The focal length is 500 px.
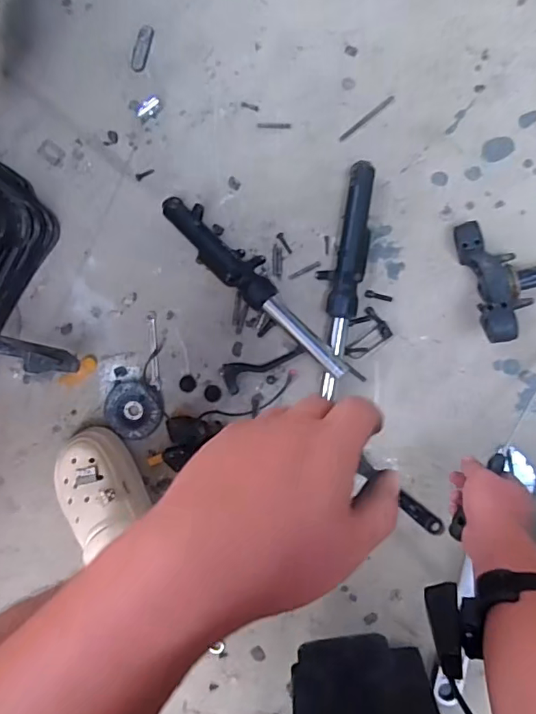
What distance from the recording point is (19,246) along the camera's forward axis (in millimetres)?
696

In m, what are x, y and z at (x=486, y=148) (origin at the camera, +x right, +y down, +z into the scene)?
(0.306, -0.293, 0.697)

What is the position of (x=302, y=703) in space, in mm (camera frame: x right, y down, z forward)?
(39, 393, 563)

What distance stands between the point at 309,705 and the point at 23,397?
58.2 cm

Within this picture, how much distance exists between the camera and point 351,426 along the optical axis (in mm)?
250

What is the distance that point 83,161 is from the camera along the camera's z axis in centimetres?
78.1

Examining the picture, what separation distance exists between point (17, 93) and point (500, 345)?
840 millimetres

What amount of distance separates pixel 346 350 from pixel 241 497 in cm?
51.0

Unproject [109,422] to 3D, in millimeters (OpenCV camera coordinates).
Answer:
(-237, 98, 746)

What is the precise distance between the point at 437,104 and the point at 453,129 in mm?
43

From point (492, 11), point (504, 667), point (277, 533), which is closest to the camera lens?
point (277, 533)

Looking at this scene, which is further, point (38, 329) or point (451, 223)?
point (38, 329)

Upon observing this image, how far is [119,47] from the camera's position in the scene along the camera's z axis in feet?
2.550

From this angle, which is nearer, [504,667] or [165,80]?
[504,667]

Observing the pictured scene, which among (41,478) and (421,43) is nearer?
(421,43)

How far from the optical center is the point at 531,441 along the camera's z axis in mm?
676

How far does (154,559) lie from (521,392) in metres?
0.622

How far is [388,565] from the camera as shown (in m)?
0.697

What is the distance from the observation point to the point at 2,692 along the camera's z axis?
0.178 metres

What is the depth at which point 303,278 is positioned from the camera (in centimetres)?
72.8

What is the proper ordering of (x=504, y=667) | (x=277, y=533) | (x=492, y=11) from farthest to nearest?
(x=492, y=11) > (x=504, y=667) > (x=277, y=533)

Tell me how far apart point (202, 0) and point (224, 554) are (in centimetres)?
85.9

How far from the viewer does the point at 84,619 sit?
0.603 feet
